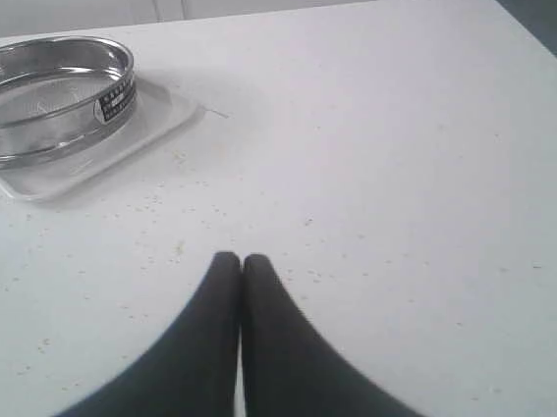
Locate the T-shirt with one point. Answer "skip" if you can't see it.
skip
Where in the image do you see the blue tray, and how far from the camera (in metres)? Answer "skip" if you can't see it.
skip
